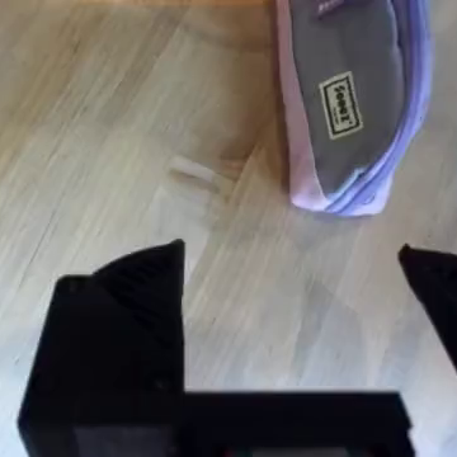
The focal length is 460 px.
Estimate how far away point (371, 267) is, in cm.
31.9
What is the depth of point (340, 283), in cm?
31.4
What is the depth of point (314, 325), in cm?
30.4
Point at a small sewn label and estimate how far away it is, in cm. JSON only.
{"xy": [342, 113], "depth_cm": 28.2}
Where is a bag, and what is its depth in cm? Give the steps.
Location: (353, 42)
Edges: (284, 107), (427, 107)
Size in pixels = 427 − 284 = 143 px
Physical size ≈ 9.3 cm
Distance = focal length × physical size / size in pixels = 460 × 9.3 / 143 = 29.9 cm
